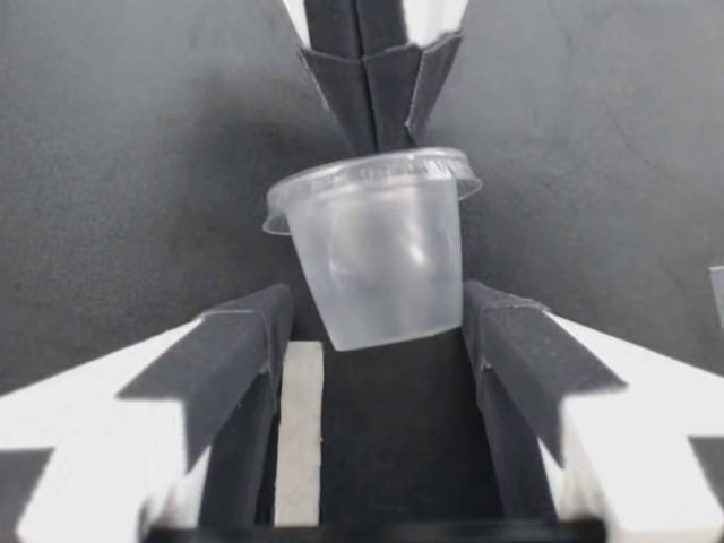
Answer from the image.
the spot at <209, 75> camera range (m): 0.186
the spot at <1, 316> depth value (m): 0.159
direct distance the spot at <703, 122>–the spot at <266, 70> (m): 0.113
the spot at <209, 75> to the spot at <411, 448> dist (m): 0.107
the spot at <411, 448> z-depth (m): 0.151
